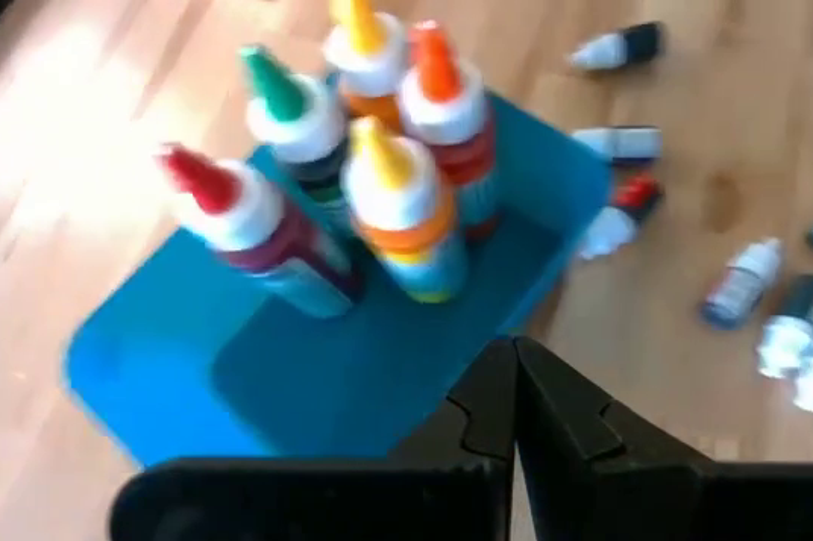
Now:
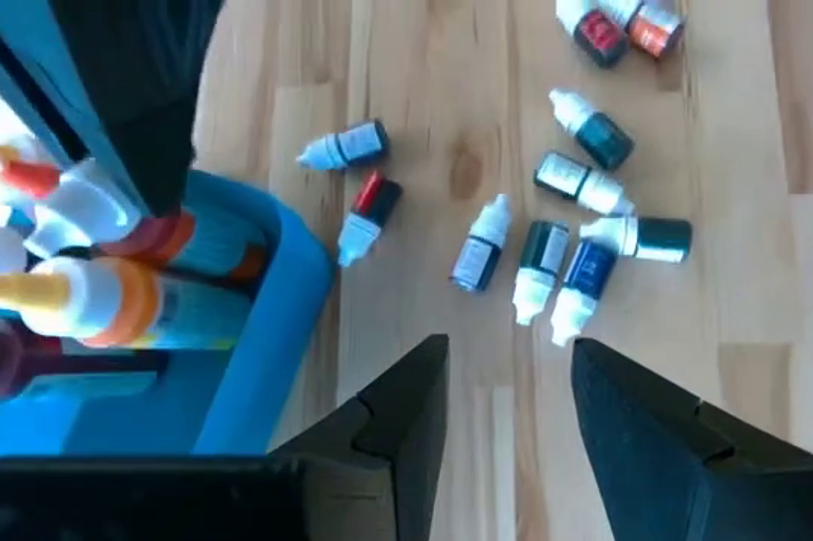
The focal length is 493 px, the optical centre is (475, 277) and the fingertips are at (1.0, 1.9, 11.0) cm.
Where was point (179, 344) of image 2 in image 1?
[428, 277]
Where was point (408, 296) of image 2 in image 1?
[642, 311]
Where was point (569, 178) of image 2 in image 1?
out of view
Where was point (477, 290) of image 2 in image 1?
[725, 325]
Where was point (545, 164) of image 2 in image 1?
out of view
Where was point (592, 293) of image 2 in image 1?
out of view
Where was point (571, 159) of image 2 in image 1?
out of view
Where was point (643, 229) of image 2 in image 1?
out of view
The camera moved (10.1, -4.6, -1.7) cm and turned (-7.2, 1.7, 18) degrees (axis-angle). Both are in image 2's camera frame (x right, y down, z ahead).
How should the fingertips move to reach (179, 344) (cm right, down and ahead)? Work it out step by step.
In image 1: (428, 277)
Lens distortion: small
With the camera's turn undone = (428, 277) rotated by (7.2, -1.7, -18) degrees = (406, 233)
Shift in x = 406 − 179 = 227 px
Pixels from centre = 406 − 475 = -69 px
Depth = (focal length × move right − pixels from centre × move ahead) / shift = (493 × 10.1 − (-69) × (-1.7)) / 227 = (4979.3 − 117.3) / 227 = 4862 / 227 = 21.4 cm
Right of the camera ≈ -13.0 cm
Down from the camera ≈ 2.9 cm
From the fingertips = (right, down, depth) − fingertips = (-13.0, 2.9, 21.4) − (1.0, 1.9, 11.0) = (-14.0, 1.0, 10.4) cm
Is that point where the fingertips would close? no
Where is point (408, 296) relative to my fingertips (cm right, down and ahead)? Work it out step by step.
In image 1: (642, 311)
Lens distortion: small
With the camera's turn undone = (642, 311) rotated by (7.2, -1.7, -18) degrees = (620, 199)
Shift in x = 620 − 408 = 212 px
Pixels from centre = 620 − 475 = 145 px
Depth = (focal length × move right − pixels from centre × move ahead) / shift = (493 × 10.1 − 145 × (-1.7)) / 212 = (4979.3 − (-246.5)) / 212 = 5225.8 / 212 = 24.7 cm
Right of the camera = (x − centre x) × depth / focal length = (408 − 475) × 24.7 / 493 = -3.4 cm
Down from the camera = (y − centre y) × depth / focal length = (296 − 277) × 24.7 / 493 = 1.0 cm
From the fingertips = (right, down, depth) − fingertips = (-3.4, 1.0, 24.7) − (1.0, 1.9, 11.0) = (-4.4, -0.9, 13.7) cm
Is that point where the fingertips would close? no
